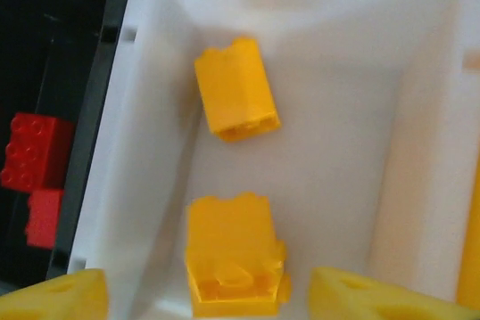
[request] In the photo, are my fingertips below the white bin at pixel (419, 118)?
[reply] yes
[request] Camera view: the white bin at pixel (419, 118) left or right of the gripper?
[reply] right
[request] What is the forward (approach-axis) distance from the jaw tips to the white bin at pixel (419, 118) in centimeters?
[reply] roughly 4.6 cm
